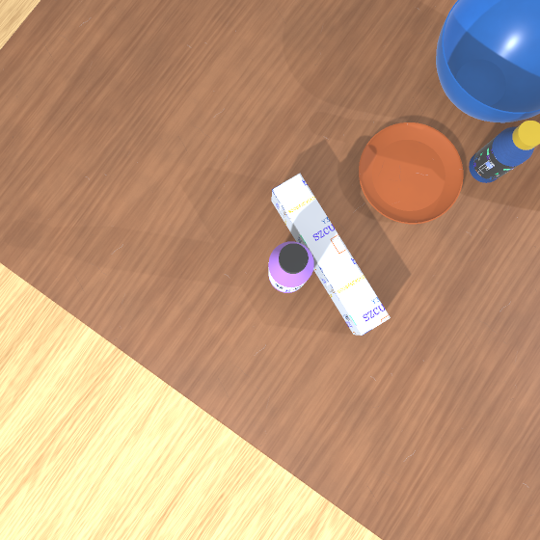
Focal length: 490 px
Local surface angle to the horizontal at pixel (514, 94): 41°
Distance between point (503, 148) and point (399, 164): 13.1 cm
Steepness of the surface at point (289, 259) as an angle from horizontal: 0°
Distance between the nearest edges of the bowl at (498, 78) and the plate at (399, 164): 3.6 cm
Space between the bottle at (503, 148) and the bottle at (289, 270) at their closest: 25.9 cm
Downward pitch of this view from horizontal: 83°
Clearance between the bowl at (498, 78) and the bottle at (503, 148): 1.0 cm
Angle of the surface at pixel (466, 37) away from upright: 41°
